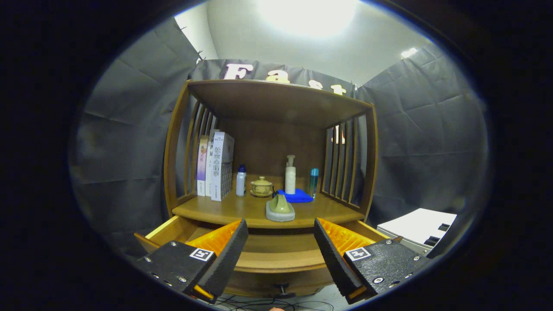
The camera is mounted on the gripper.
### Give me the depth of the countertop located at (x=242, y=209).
14.6 inches

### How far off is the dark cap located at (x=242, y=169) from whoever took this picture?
19.6 inches

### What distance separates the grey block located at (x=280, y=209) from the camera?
12.4 inches

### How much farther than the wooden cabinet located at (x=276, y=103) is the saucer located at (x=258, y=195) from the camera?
3.3 inches

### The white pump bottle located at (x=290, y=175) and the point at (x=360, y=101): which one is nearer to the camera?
The point at (x=360, y=101)

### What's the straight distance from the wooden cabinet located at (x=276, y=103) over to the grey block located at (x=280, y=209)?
14.2 inches

